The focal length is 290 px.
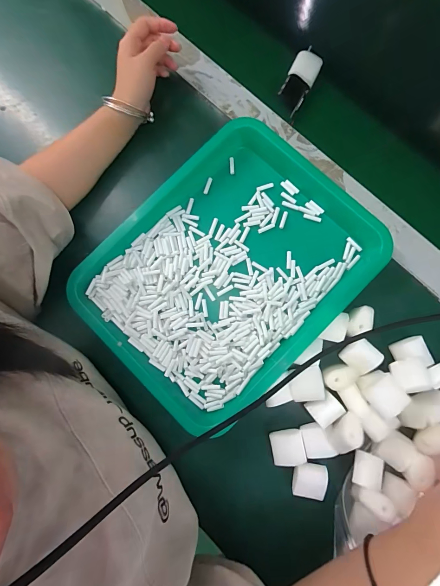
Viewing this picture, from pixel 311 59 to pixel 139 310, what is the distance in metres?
0.418

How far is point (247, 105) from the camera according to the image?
0.417 m

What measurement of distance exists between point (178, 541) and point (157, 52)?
0.522 m

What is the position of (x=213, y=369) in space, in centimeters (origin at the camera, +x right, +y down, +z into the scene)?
(-0.8, 9.1, 35.3)

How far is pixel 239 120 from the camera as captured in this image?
1.230ft

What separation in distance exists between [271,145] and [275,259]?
0.486ft

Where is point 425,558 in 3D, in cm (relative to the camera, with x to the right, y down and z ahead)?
(18.5, 24.0, 26.6)

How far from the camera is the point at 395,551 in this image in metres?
0.277

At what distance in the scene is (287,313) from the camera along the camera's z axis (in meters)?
0.362

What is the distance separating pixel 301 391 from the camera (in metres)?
0.339

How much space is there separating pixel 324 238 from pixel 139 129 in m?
0.294

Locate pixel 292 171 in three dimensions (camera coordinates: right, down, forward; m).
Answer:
(0.094, -0.158, 0.383)

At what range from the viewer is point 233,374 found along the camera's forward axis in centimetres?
35.0

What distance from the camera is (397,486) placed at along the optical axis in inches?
12.95

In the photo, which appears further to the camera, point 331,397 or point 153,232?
point 153,232

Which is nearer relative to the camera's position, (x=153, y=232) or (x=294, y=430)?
(x=294, y=430)

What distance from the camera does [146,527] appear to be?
0.230 meters

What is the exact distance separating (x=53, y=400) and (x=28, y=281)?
15.7 centimetres

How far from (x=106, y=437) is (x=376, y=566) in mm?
277

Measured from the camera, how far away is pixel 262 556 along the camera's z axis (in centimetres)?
31.8

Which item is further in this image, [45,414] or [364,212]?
[364,212]
